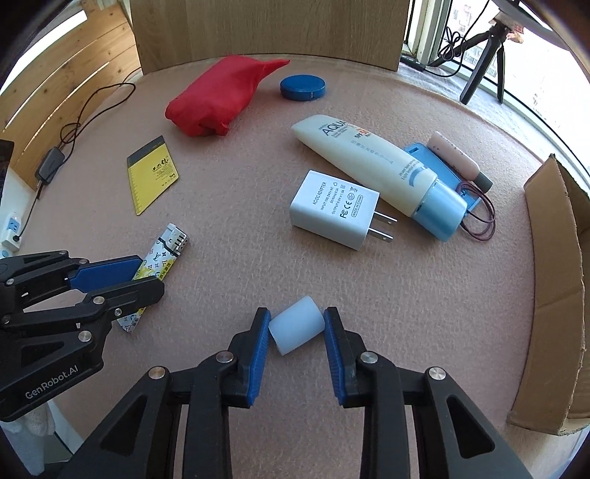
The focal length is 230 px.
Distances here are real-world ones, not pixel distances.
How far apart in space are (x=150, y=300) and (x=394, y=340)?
0.479ft

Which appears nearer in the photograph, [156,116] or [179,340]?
[179,340]

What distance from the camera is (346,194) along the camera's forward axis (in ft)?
0.406

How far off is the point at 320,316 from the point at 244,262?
56 millimetres

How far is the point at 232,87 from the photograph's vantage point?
0.152 m

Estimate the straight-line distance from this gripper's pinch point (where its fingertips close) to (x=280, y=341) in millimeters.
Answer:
23

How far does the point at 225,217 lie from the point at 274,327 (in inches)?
3.18

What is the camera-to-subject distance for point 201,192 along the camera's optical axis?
6.17 inches

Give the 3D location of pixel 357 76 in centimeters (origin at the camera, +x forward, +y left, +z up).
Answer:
(21.6, -7.8, 22.8)

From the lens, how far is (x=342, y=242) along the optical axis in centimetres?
13.0

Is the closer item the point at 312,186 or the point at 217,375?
the point at 217,375

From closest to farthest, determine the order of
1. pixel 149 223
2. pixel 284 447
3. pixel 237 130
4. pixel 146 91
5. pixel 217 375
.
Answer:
pixel 217 375, pixel 284 447, pixel 149 223, pixel 237 130, pixel 146 91

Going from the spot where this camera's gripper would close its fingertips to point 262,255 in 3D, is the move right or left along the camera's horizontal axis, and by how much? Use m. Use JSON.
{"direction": "left", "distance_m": 0.021}

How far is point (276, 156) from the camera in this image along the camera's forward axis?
16.5 cm

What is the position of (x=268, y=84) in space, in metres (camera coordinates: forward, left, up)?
(0.212, 0.033, 0.203)

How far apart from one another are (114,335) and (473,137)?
1.292 ft

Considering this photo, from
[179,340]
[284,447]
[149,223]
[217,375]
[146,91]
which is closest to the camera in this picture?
[217,375]

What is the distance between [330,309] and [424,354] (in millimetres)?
66

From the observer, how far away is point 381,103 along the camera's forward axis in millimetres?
191

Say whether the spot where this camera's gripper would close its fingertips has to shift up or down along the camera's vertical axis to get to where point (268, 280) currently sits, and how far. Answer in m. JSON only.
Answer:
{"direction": "up", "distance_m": 0.022}

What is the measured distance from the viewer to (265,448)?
9.5 cm

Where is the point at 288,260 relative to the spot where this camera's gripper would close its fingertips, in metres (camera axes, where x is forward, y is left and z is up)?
(0.006, 0.006, 0.034)

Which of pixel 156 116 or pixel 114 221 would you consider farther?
pixel 156 116

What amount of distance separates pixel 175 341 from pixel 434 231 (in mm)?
173

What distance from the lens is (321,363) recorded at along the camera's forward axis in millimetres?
113

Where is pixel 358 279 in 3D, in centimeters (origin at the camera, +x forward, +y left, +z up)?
(12.9, -3.7, -1.4)

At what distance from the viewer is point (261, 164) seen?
0.162 meters
